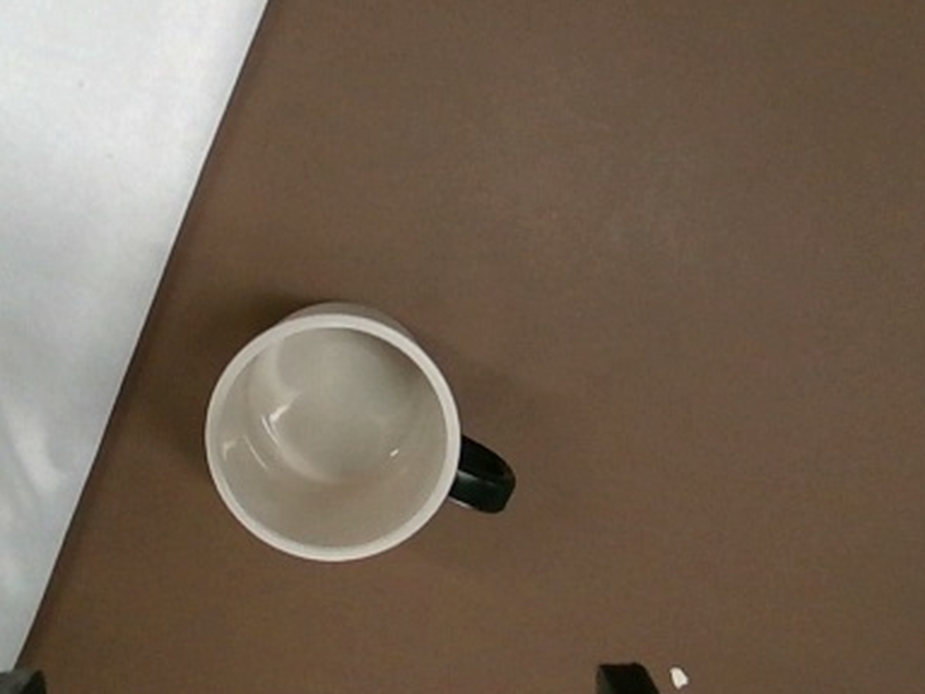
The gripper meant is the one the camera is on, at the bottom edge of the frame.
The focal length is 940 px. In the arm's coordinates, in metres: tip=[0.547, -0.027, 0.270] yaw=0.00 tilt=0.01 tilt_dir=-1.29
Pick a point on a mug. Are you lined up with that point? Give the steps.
Mug: at (336, 444)
Spot straight below the gripper: (355, 395)
Offset right in the image ~ -0.009 m
Offset up in the image ~ -0.023 m
Image right, in the arm's axes = (cos(yaw), sin(yaw)) = (cos(0.00), sin(0.00)) = (1.000, 0.000)
Image up, in the arm's axes = (-sin(yaw), cos(yaw)) = (0.000, 1.000)
Move = offset right * image right + offset up * image up = -0.009 * (1.000, 0.000) + (-0.023) * (0.000, 1.000) = (-0.009, -0.023) m
New position = tip + move = (0.547, -0.027) + (-0.009, -0.023) = (0.538, -0.050) m
Length of the move = sqrt((-0.009)**2 + (-0.023)**2) = 0.025 m
Lined up (within 0.02 m)? 0.025 >= 0.02, so no
